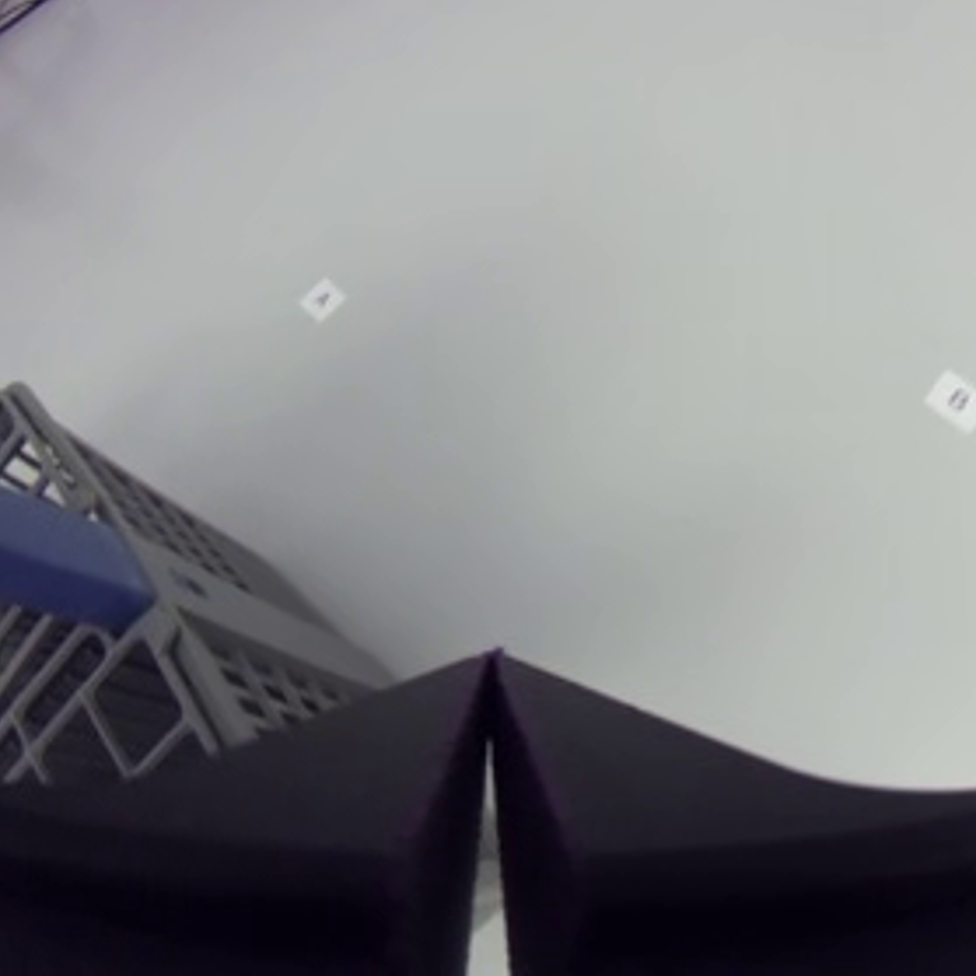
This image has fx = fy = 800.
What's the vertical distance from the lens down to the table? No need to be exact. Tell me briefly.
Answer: The camera is at 220 mm.
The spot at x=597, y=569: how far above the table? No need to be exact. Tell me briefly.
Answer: Its height is 0 mm.
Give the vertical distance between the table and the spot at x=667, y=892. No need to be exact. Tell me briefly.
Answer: It's 174 mm up.
